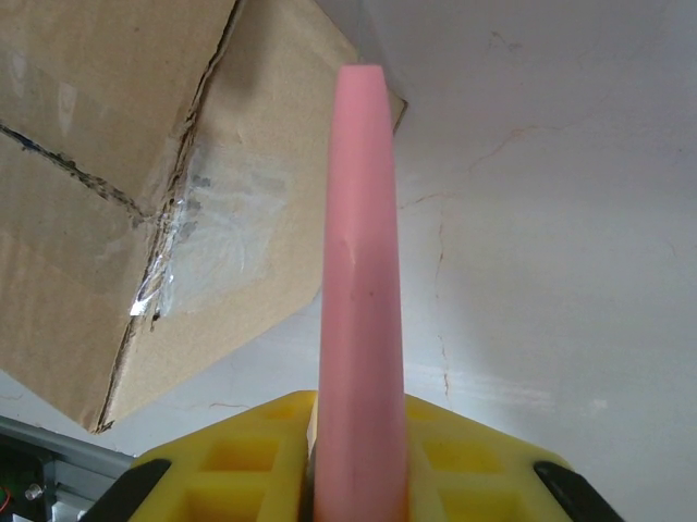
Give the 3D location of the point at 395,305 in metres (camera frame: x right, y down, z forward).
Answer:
(0.007, 0.006, 0.063)

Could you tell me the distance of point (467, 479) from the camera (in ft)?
0.20

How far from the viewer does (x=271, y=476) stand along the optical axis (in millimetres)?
61

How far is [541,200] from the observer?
0.22 meters

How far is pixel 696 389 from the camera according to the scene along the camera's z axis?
213 mm

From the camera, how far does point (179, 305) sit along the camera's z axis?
0.403 ft

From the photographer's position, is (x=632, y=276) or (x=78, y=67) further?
(x=632, y=276)

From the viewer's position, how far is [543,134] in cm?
21.6

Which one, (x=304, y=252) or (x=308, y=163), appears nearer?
(x=308, y=163)

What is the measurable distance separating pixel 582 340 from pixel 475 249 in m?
0.07

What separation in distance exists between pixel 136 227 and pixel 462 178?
17.6 cm

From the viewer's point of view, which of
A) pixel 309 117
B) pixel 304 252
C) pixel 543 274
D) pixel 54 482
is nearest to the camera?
pixel 309 117

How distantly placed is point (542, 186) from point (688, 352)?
110 millimetres

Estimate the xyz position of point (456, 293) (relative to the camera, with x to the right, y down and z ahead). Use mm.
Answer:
(63, 18, 243)

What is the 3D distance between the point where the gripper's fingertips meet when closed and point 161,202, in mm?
66

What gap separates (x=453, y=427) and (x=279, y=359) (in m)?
0.22

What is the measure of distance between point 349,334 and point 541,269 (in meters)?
0.20

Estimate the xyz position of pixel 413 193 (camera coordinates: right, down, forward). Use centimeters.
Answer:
(3.8, -3.8, 24.1)

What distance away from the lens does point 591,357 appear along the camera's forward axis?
0.23 meters

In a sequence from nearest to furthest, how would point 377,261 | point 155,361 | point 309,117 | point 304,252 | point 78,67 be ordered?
point 377,261, point 78,67, point 155,361, point 309,117, point 304,252

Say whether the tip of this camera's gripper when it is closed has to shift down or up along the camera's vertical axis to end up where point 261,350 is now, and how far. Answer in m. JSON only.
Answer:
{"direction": "down", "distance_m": 0.027}

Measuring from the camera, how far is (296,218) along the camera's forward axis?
0.17 m

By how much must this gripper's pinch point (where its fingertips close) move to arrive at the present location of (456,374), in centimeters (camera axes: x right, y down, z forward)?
(6.3, 3.3, 15.6)

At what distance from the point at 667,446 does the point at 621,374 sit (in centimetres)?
4.4

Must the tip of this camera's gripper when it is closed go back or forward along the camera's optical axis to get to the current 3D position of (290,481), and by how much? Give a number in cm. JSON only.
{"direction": "back", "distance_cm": 3.4}

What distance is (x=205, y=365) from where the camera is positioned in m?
0.16

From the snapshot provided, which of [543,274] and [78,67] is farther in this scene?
[543,274]
